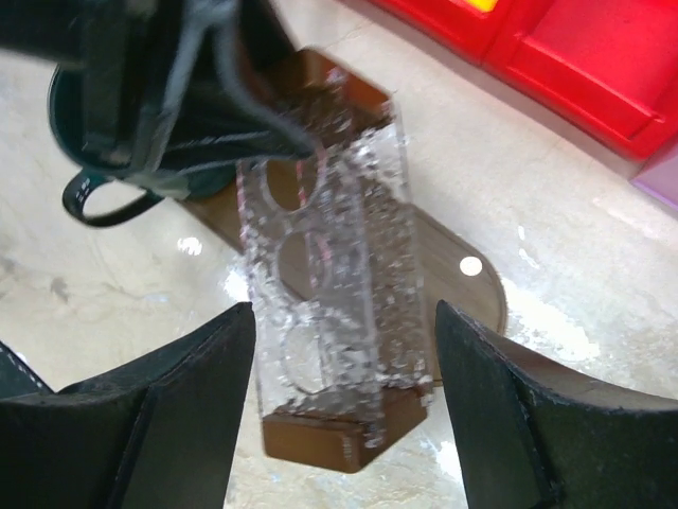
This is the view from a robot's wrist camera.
The distance between the lens and the surface at (552, 128) is 29.5 cm.
The estimated depth of the surface at (219, 371) from the camera is 10.7 cm.
The surface at (53, 91) sits 23.2 cm from the camera.
The surface at (421, 158) has a depth from the camera of 30.9 cm.
In this image, the depth of the surface at (82, 246) is roughly 35.3 cm.
